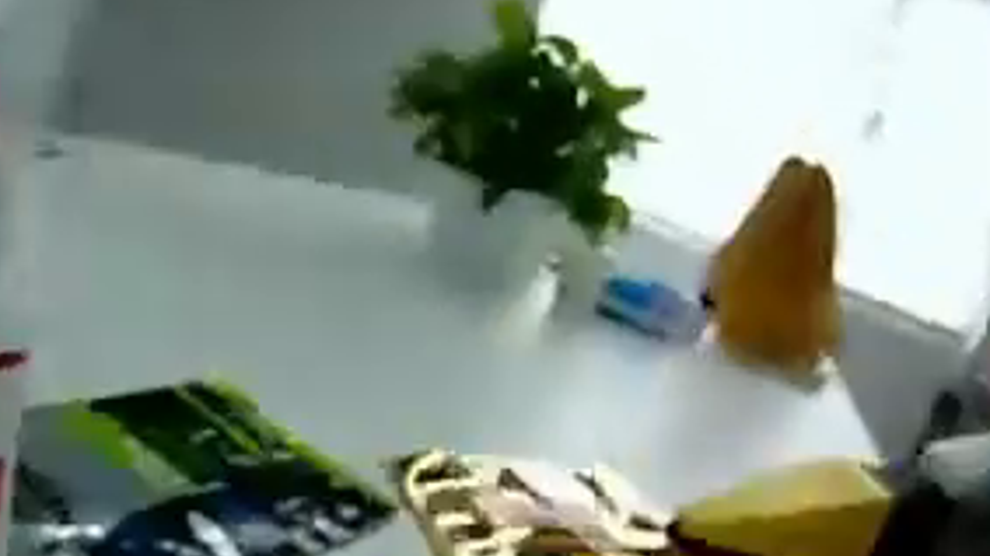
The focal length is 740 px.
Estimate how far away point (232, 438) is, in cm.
29.2
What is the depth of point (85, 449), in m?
0.235
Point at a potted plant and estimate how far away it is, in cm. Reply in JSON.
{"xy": [522, 117], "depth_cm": 93.7}
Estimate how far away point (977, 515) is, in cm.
13.4
